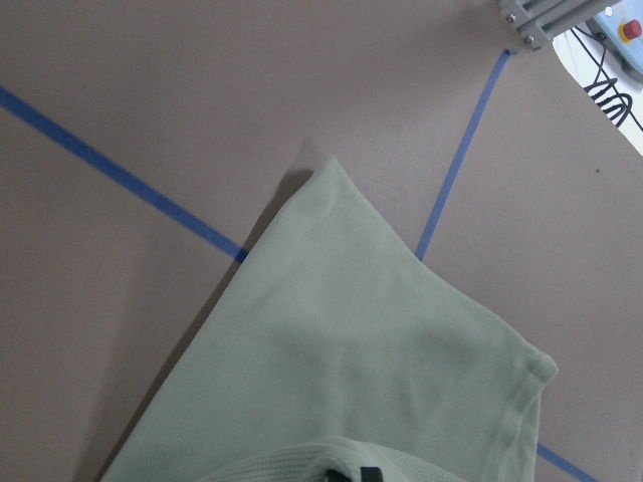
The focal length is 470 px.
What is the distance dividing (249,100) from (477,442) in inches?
13.83

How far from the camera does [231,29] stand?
0.35 m

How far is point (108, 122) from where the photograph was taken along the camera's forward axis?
11.95 inches

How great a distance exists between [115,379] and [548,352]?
0.41 meters

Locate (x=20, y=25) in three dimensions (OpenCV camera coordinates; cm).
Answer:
(-18.6, -13.5, 28.6)

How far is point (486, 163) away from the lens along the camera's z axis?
0.47 metres

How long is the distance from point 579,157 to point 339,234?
348 mm

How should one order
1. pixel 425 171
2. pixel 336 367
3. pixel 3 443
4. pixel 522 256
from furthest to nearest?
pixel 522 256 > pixel 425 171 > pixel 336 367 > pixel 3 443

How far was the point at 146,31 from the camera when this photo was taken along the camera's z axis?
1.059ft

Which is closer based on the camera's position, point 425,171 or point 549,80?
point 425,171

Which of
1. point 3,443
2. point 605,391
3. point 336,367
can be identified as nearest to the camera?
point 3,443

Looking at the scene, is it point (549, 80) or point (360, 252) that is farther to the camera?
point (549, 80)

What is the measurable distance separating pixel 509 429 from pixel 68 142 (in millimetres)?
435

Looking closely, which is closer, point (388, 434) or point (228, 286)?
point (228, 286)

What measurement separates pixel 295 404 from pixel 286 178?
169mm

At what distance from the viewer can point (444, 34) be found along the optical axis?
46.3cm

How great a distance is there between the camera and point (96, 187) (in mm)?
296

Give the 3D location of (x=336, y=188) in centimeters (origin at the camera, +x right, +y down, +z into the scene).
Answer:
(1.1, -4.5, 38.0)

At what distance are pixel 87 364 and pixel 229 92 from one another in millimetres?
208

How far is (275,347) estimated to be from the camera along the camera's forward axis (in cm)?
33.7

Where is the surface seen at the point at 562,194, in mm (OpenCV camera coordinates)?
(269, -56, 524)

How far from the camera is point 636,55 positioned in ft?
2.53

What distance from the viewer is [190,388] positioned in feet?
1.00
